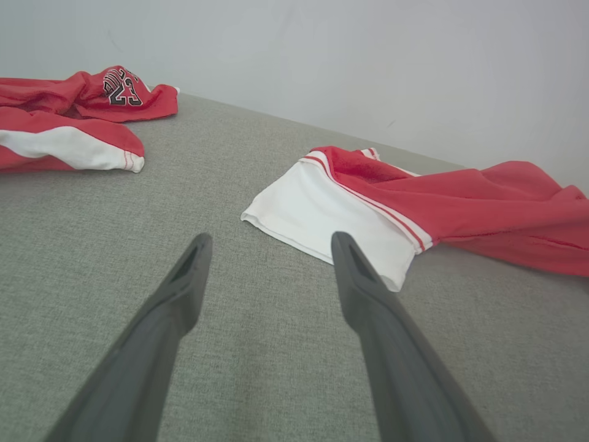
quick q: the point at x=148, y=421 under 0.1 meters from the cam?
Yes.
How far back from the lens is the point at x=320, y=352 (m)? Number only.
0.182
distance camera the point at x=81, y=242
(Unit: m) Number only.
0.187
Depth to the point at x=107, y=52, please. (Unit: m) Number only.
0.562
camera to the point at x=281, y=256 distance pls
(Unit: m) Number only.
0.223
